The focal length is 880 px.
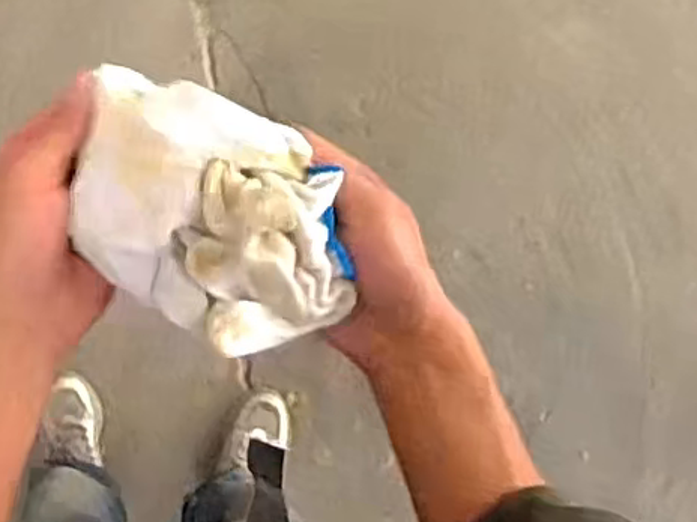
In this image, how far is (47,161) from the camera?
0.365 m

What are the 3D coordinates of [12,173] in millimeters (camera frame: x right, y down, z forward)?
(-144, -37, 359)

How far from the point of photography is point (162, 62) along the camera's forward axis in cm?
145.8

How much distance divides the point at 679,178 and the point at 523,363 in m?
0.398

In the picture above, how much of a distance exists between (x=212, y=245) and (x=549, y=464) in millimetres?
1220

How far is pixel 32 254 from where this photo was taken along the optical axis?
363 mm

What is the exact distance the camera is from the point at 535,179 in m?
1.492

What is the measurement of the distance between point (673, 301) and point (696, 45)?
42.4 centimetres

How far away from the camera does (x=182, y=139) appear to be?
37.1 cm

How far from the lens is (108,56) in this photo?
4.693 feet

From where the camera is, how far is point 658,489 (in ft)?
4.948

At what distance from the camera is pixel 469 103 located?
149.1 cm

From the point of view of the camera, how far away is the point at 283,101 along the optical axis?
4.931 feet

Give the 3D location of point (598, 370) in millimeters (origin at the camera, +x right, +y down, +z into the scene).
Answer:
(392, 173, 1510)

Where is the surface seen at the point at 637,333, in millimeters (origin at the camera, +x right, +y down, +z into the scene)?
(459, 113, 1531)

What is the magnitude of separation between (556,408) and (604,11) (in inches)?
25.86

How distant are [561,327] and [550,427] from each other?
16.2cm

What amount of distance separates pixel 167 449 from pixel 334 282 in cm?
110.3
